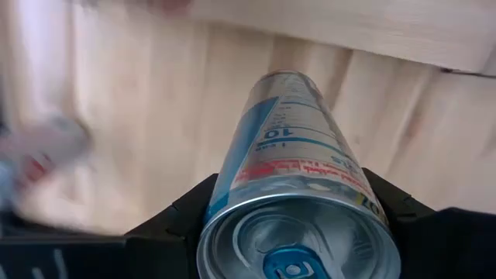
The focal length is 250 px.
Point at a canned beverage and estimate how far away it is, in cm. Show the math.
Location: (42, 147)
Opposite edges: (16, 132), (46, 174)
Size in the image = √((46 - 16)² + (174 - 132)²) = 52 px
Physical size ≈ 4.9 cm
Depth = focal length × physical size / size in the image = 250 × 4.9 / 52 = 23.6 cm
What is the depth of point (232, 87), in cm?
28.9
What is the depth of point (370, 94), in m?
0.284
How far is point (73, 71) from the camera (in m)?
0.293
